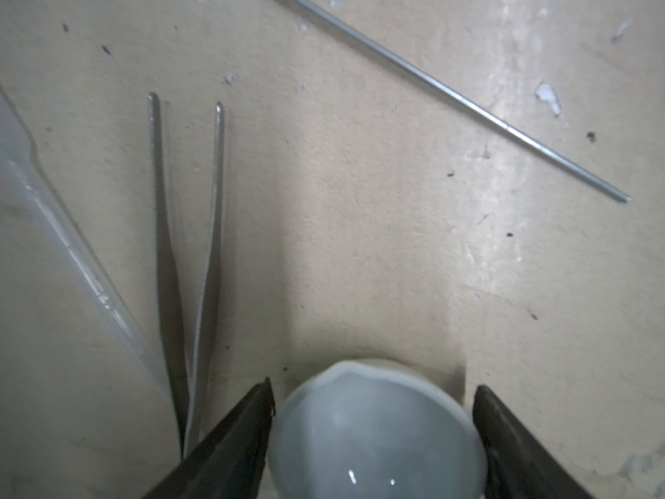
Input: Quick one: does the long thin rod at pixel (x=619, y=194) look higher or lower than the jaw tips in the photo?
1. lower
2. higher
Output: 2
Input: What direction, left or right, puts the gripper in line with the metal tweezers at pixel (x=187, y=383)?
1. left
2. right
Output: 1
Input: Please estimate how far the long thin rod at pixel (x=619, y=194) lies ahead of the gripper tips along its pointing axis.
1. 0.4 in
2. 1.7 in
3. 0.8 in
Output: 3
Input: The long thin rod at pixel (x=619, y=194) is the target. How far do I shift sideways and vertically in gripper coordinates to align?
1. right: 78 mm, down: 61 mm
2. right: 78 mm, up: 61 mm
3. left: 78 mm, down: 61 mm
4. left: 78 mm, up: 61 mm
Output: 2
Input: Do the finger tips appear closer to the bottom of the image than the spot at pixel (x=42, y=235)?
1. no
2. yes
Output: 2
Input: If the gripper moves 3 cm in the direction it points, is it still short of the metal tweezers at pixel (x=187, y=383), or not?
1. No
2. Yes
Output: 1
